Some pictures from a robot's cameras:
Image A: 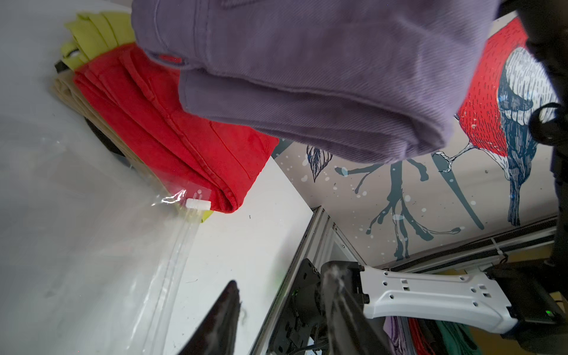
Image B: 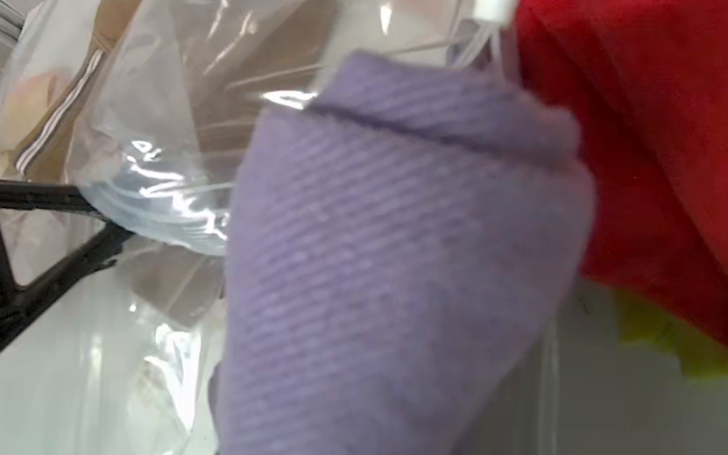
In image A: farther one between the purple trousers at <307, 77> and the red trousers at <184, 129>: the red trousers
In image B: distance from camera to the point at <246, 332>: 0.066 meters
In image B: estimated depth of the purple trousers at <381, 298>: 0.062 meters
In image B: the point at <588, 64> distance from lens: 0.191 meters
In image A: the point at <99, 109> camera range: 0.240 meters
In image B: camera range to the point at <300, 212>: 0.063 meters
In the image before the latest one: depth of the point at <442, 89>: 0.097 meters
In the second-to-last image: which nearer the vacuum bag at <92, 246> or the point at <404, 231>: the vacuum bag at <92, 246>
